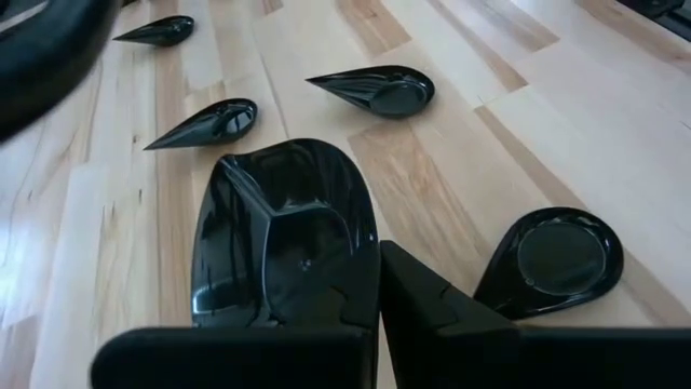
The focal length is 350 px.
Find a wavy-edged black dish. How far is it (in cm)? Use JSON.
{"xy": [390, 90], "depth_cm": 27.0}
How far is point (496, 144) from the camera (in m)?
0.23
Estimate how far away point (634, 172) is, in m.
0.20
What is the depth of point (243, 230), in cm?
14.9
